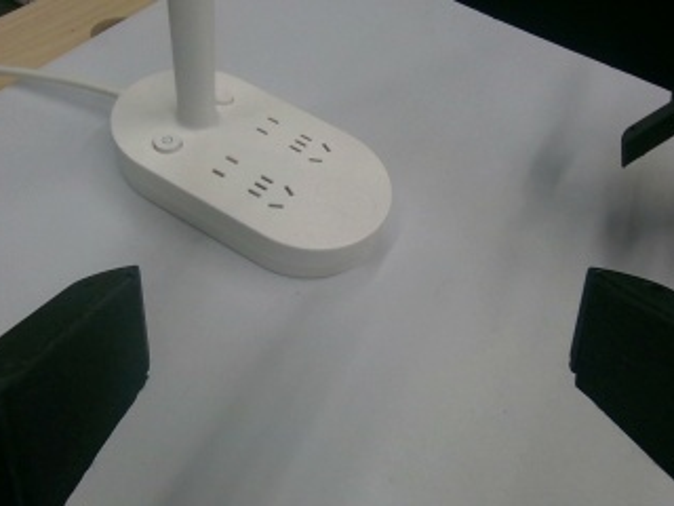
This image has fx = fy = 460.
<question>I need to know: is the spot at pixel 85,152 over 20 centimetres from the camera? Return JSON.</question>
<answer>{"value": true}</answer>
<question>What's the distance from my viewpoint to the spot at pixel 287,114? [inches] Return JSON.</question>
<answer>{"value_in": 11.5}</answer>
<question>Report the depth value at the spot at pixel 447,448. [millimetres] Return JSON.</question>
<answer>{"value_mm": 228}</answer>
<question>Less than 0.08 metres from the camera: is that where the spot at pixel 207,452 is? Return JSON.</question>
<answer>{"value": false}</answer>
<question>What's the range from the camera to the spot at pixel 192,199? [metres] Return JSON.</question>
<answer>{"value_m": 0.247}</answer>
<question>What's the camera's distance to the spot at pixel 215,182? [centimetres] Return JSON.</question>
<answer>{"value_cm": 25.0}</answer>
